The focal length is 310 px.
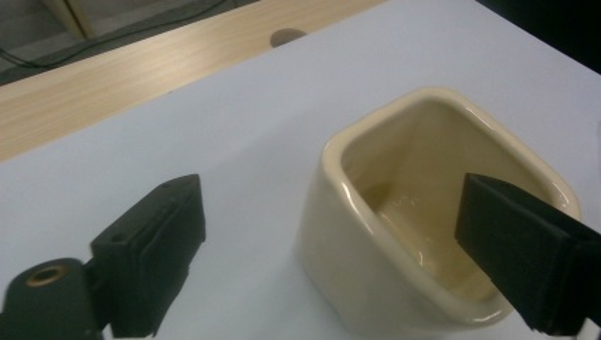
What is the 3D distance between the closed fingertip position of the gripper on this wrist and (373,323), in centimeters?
6.7

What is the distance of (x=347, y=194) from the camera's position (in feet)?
0.342

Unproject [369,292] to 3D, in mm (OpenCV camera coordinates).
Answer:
(26, 47, 118)

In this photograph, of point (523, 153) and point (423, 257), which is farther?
point (423, 257)

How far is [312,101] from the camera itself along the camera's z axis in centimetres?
27.6

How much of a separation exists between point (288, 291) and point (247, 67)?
0.202 meters

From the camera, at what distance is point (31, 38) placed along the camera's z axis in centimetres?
119.4

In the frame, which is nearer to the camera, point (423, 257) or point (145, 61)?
point (423, 257)

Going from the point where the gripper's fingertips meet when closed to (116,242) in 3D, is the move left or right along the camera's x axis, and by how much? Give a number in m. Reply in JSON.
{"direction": "left", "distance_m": 0.045}

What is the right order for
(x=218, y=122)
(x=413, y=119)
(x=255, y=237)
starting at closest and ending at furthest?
(x=413, y=119) < (x=255, y=237) < (x=218, y=122)

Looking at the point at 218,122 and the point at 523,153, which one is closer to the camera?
the point at 523,153

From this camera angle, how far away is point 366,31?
34.4 cm

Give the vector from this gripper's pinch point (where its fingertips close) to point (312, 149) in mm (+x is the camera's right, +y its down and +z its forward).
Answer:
(0, -24, 135)

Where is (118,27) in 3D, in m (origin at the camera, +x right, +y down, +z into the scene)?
(-0.777, -0.608, 1.298)

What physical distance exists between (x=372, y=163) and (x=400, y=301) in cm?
8.2

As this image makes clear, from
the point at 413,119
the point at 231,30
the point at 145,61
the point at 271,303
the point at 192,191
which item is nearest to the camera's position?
the point at 192,191

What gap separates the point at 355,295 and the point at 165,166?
0.531ft

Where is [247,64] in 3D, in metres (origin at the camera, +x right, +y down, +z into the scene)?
(-0.051, -0.100, 0.290)

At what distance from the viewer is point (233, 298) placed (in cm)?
18.3

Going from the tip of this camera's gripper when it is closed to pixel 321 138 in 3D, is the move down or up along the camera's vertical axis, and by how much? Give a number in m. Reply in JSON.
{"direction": "up", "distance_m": 0.034}

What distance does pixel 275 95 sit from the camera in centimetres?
27.4

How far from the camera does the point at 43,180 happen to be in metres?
0.205

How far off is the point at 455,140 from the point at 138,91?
0.888ft

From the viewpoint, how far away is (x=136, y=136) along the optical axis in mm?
233

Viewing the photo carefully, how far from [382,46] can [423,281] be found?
0.300 metres

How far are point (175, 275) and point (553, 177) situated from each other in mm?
140

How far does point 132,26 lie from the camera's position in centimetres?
131.4
